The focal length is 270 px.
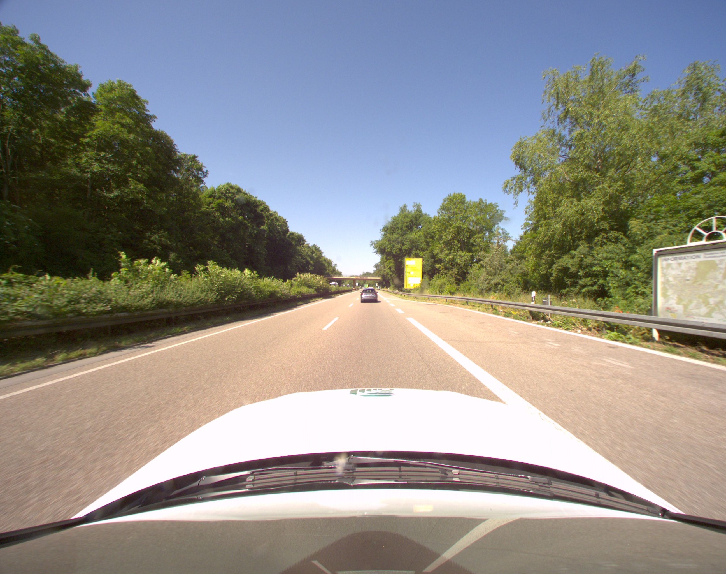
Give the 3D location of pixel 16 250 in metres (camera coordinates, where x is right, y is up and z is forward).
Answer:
(-23.12, 2.25, 17.85)

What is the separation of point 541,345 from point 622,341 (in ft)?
8.71

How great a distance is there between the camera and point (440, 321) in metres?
11.7

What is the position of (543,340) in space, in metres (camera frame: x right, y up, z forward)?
(4.80, -1.49, 7.44)

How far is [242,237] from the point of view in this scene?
5591cm

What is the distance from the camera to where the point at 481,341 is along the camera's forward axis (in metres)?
7.46

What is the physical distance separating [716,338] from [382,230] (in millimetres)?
46278

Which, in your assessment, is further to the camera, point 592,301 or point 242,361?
point 592,301

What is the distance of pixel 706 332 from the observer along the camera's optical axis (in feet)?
19.0

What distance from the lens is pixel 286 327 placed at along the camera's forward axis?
10.6 meters

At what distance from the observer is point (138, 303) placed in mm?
7969

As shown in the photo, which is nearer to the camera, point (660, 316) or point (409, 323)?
point (660, 316)

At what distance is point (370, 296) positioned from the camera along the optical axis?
25885mm

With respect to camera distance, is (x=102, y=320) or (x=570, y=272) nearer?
(x=102, y=320)

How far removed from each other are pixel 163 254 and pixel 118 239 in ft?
12.6

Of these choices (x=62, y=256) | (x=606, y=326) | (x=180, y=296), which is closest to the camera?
(x=606, y=326)

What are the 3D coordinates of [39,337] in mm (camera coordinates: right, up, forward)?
(-7185, -1120, 5944)

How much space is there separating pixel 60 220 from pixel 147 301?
807 inches

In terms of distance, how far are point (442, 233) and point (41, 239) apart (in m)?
40.2

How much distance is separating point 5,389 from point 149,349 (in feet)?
8.58

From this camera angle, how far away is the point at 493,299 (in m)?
16.0

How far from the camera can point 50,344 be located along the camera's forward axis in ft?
20.0

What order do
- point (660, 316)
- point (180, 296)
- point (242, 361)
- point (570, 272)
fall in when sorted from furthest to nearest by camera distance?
point (570, 272) → point (180, 296) → point (660, 316) → point (242, 361)
